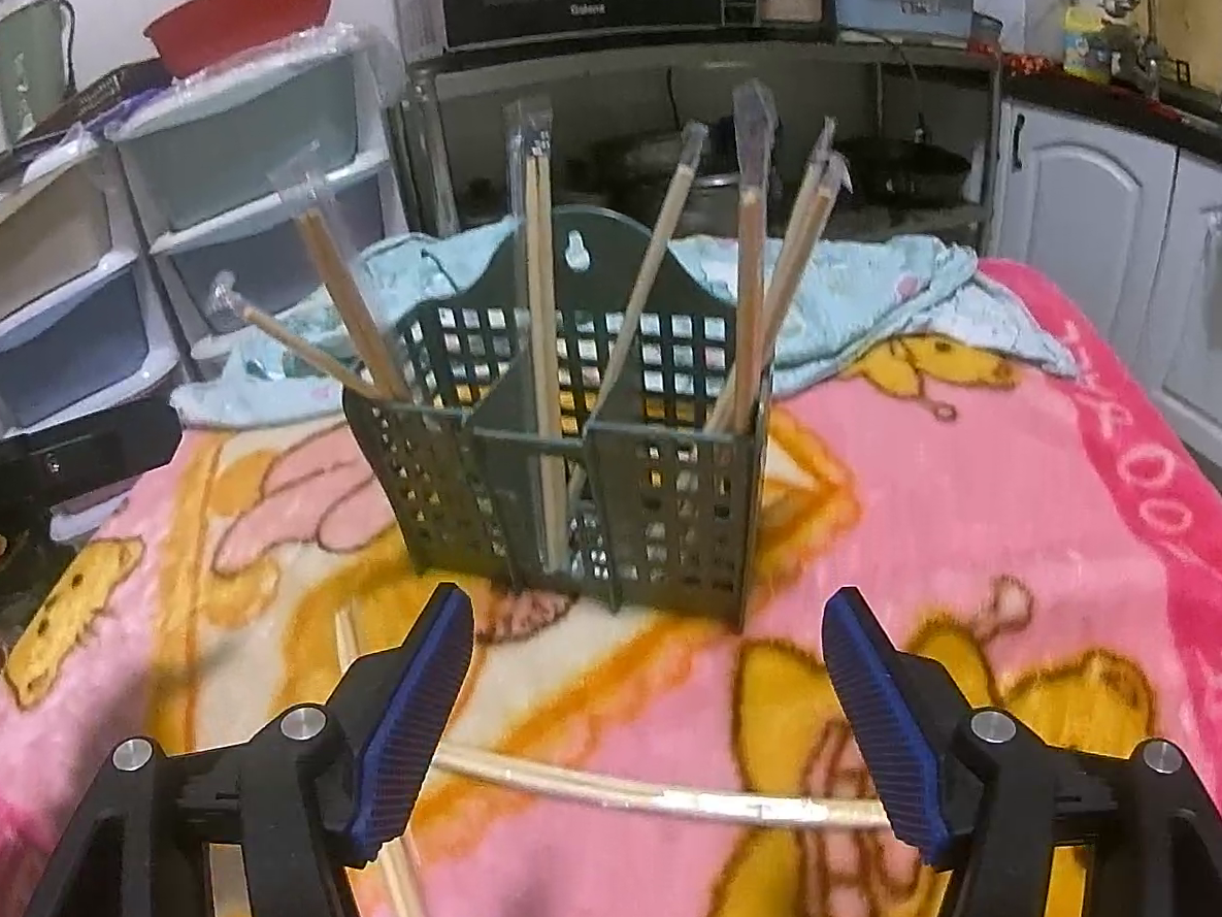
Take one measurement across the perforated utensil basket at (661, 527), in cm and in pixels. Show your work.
Physical size: about 17.6 cm
Edges: (531, 587), (591, 207)
Size in pixels = sqrt((591 - 531)^2 + (587 - 207)^2) = 385 px
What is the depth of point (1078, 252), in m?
1.088
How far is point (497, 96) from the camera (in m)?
1.011
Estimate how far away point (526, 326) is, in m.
0.276
